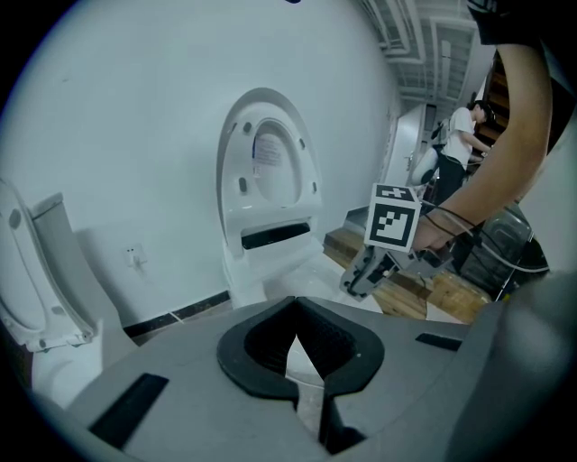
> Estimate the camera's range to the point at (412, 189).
Approximately 16.0 cm.
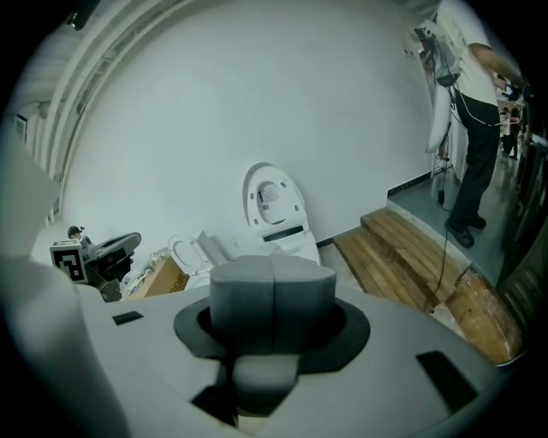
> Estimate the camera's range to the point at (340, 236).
Approximately 125.6 cm.
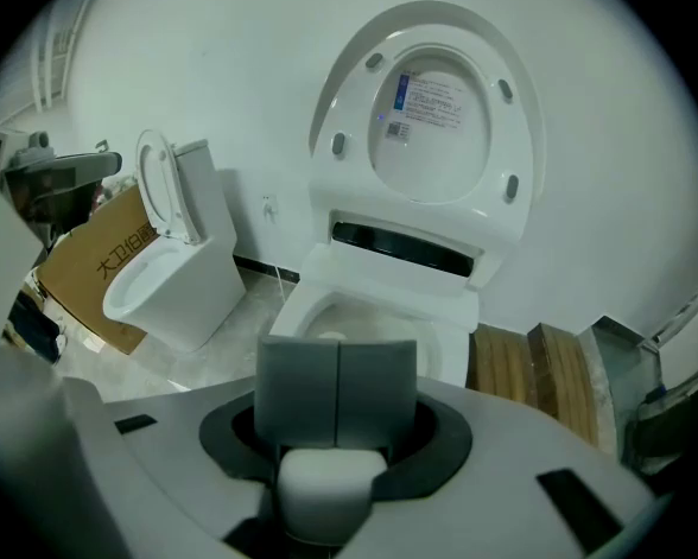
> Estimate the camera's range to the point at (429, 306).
Approximately 36.2 cm.
